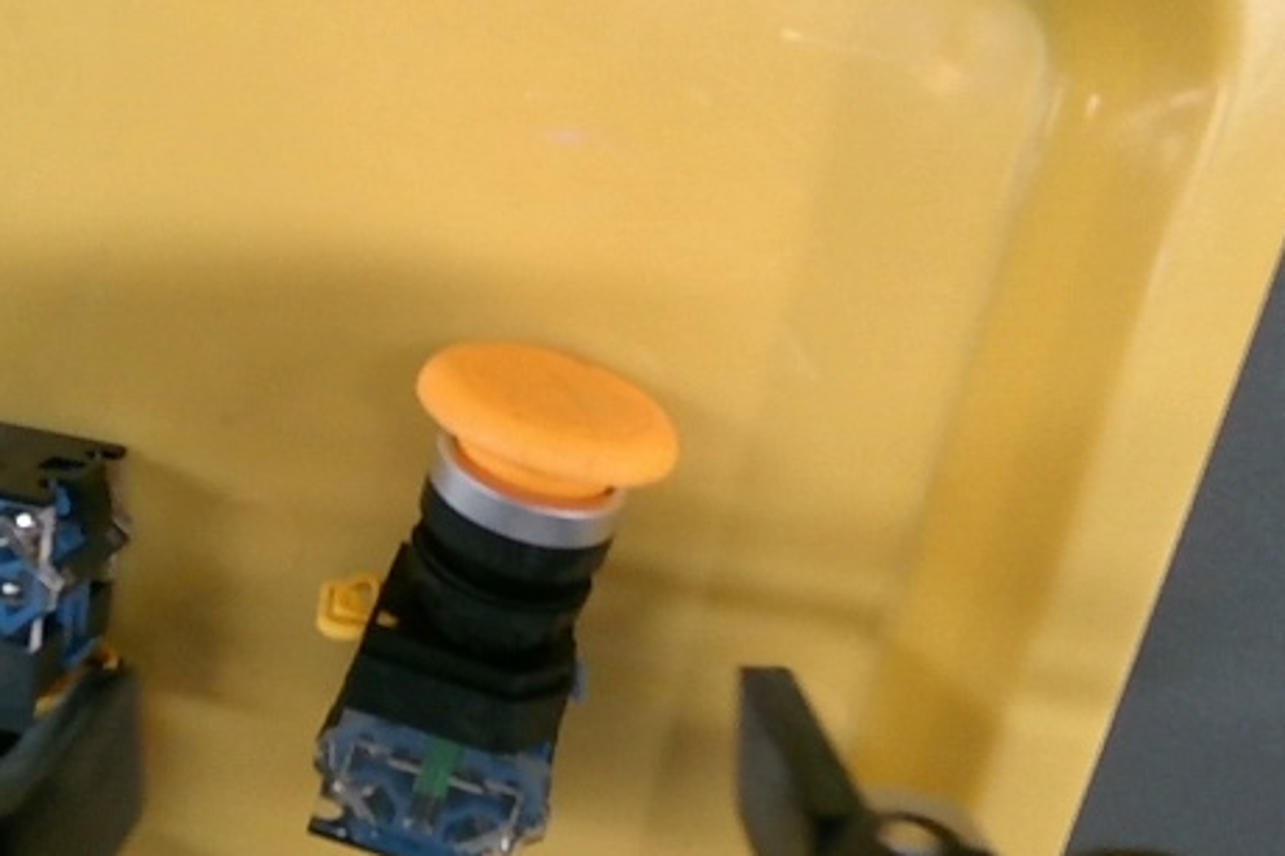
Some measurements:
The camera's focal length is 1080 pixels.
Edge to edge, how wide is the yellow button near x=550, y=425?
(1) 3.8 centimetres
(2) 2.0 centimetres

1

